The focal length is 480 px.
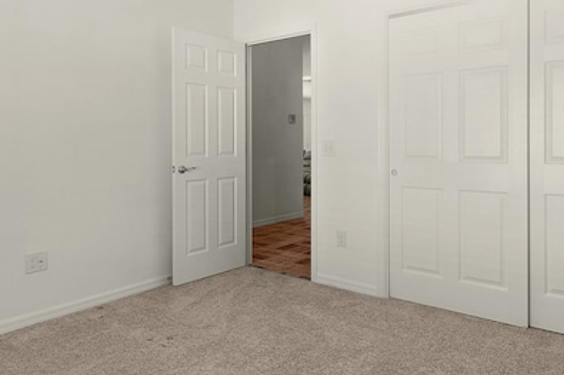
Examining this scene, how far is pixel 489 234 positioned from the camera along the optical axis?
9.74 ft

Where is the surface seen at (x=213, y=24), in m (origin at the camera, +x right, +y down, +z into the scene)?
(-0.58, -1.40, 4.05)

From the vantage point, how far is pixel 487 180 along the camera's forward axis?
9.64 feet

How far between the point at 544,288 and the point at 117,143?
2893mm

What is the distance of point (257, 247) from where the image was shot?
5018mm

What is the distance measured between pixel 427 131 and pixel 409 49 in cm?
58

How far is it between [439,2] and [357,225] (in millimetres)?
1651

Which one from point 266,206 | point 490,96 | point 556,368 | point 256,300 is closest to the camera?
point 556,368

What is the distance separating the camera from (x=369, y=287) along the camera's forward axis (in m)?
3.51

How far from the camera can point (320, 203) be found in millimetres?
3770

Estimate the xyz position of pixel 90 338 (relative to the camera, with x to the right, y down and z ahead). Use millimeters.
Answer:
(-1066, 838, 2807)

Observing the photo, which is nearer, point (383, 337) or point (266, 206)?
point (383, 337)

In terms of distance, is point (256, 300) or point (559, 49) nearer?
point (559, 49)

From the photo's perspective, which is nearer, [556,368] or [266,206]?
[556,368]

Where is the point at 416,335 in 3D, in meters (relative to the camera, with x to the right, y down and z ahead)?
(0.76, 0.83, 2.76)

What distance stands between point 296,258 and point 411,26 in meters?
2.34

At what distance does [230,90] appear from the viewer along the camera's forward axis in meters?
4.04

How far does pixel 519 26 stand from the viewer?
2727mm

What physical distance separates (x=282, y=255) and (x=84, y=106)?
7.50 ft

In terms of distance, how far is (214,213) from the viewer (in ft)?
13.0

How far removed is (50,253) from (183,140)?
1.18 m

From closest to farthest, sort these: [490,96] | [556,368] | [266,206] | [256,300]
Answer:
[556,368]
[490,96]
[256,300]
[266,206]

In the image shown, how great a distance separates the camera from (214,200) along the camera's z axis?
3972 mm
